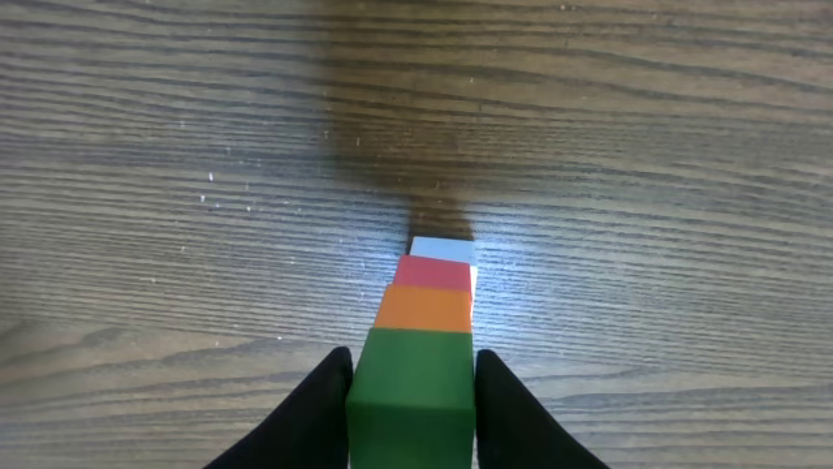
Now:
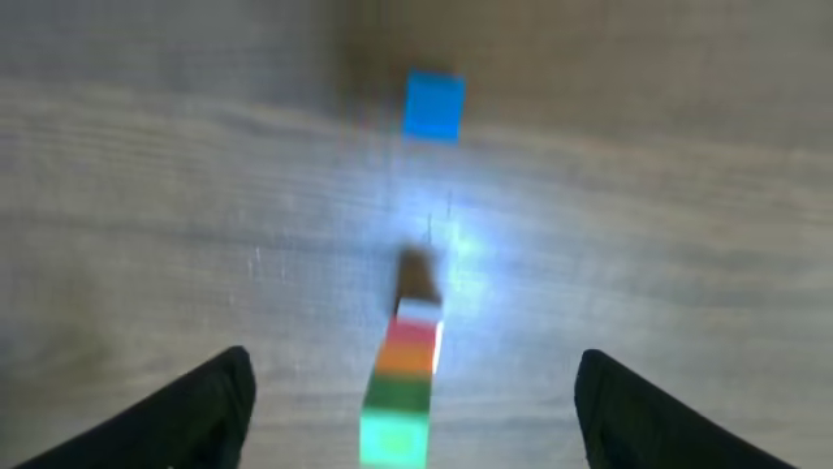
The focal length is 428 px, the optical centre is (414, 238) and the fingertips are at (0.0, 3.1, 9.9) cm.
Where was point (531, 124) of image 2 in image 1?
out of view
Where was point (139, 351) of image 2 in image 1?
[72, 319]
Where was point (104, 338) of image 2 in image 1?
[24, 304]
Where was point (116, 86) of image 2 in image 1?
out of view
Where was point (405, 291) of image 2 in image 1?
[418, 229]
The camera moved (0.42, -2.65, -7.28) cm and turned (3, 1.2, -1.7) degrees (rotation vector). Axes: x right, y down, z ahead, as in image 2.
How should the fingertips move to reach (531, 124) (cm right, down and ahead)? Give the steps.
In image 1: out of view, so can't triangulate
Depth by eye ≈ 22.0 cm
Right of the camera = (x - centre x) · depth / focal length = (531 - 414) · 22.0 / 428 = 6.0 cm
Down from the camera = (y - centre y) · depth / focal length = (124 - 238) · 22.0 / 428 = -5.9 cm
Offset = (right, down, depth) - fingertips = (6.0, -5.9, 22.0) - (0.0, 3.1, 9.9) = (6.0, -9.0, 12.1) cm
If I closed now, would that point be between the fingertips? no
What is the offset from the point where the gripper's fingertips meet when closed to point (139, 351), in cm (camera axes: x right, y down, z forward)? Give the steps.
In image 1: (72, 319)
Lens distortion: small
Corrected for the turn = (72, 319) rotated by (-3, -1.2, 1.7) degrees = (51, 333)
Shift in x = 51 - 139 = -88 px
Pixels from centre = 51 - 414 = -363 px
Depth = (focal length · move right - pixels from centre · move ahead) / shift = (428 · 0.42 - (-363) · (-7.28)) / (-88) = (179.76 - 2642.64) / (-88) = -2462.88 / (-88) = 28.0 cm
Right of the camera ≈ -18.2 cm
Down from the camera ≈ 7.4 cm
Offset = (right, down, depth) - fingertips = (-18.2, 7.4, 28.0) - (0.0, 3.1, 9.9) = (-18.2, 4.3, 18.1) cm
If I closed now, would that point be between the fingertips? no
